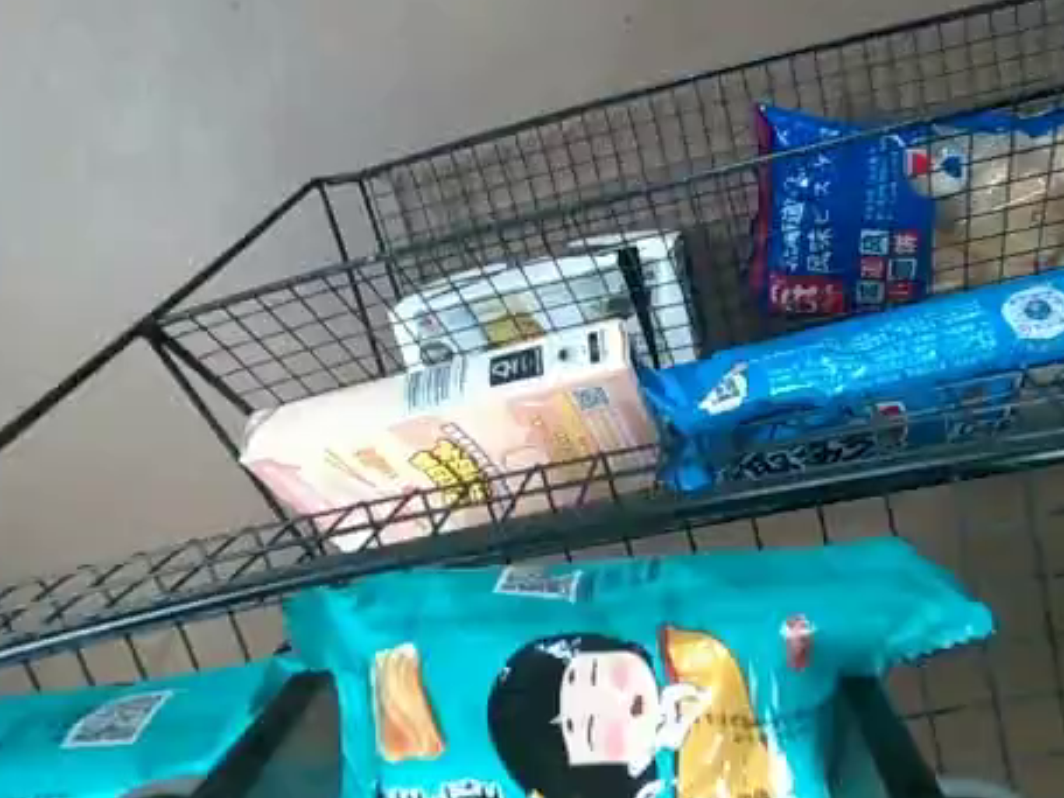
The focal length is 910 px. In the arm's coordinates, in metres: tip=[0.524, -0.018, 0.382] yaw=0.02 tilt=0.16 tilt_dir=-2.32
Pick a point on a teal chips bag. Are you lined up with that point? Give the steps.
Teal chips bag: pixel (638, 708)
Where the gripper would land: (590, 689)
Error right in the image: about 0.009 m
Error up in the image: about 0.004 m
Image right, in the arm's axes = (cos(yaw), sin(yaw)) = (cos(0.02), sin(0.02)) = (1.000, 0.020)
Image up, in the arm's axes = (-sin(yaw), cos(yaw)) = (-0.020, 1.000)
Move = error right * image right + error up * image up = 0.009 * (1.000, 0.020) + 0.004 * (-0.020, 1.000) = (0.009, 0.004) m
Goal = tip + move = (0.524, -0.018) + (0.009, 0.004) = (0.533, -0.014) m
Length of the move = sqrt(0.009^2 + 0.004^2) = 0.010 m
Lined up (within 0.02 m)? 0.010 < 0.02, so yes
